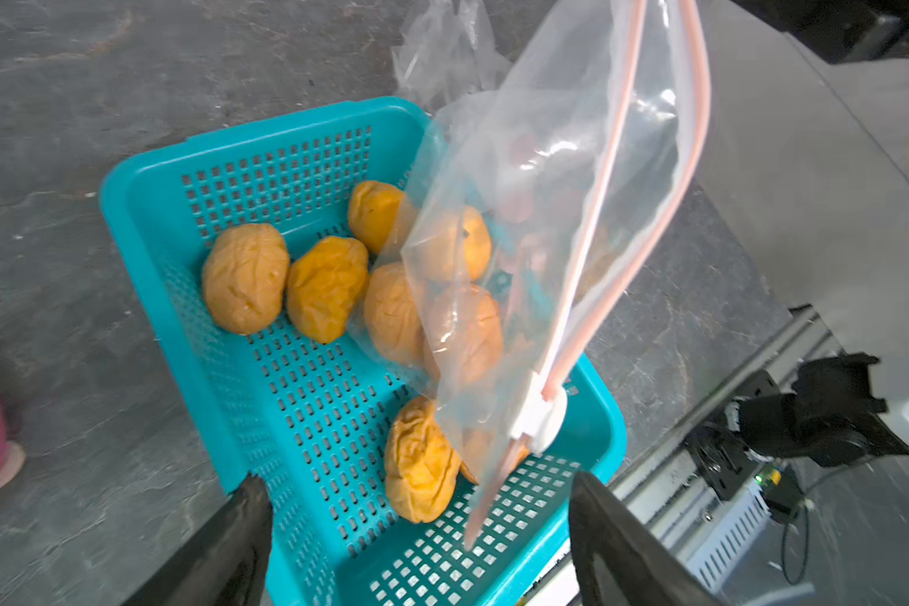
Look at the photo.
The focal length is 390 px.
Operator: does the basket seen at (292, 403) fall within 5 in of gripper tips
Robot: nope
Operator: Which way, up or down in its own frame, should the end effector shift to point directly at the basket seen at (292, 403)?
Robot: down
